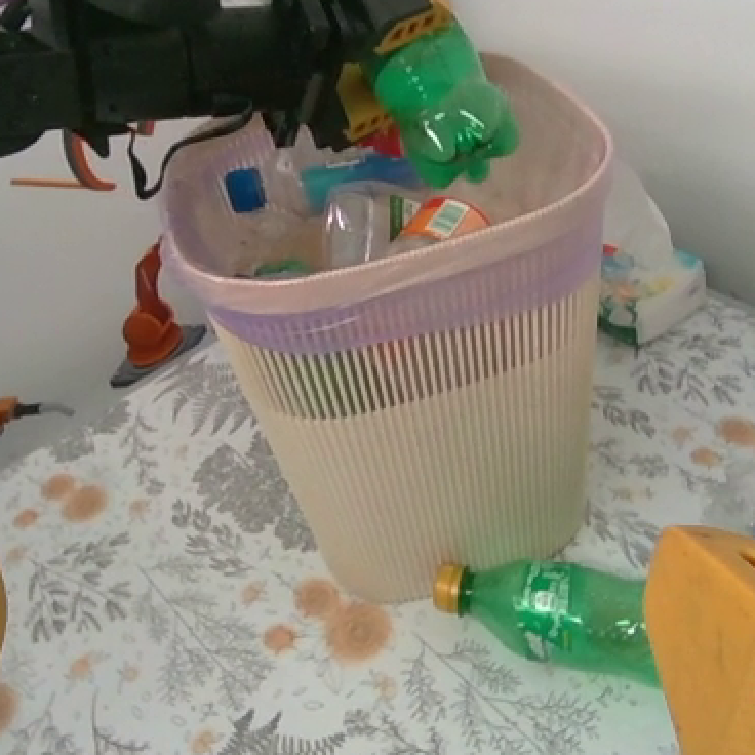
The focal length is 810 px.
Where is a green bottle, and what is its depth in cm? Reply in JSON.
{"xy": [561, 614], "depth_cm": 47.6}
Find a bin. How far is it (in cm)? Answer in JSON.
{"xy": [415, 384], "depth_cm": 44.2}
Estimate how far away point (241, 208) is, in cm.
56.1
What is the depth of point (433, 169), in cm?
44.9
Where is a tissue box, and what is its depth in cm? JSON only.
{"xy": [643, 298], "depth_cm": 70.1}
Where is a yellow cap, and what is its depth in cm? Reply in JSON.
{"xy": [452, 573], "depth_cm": 52.7}
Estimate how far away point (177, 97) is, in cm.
39.0
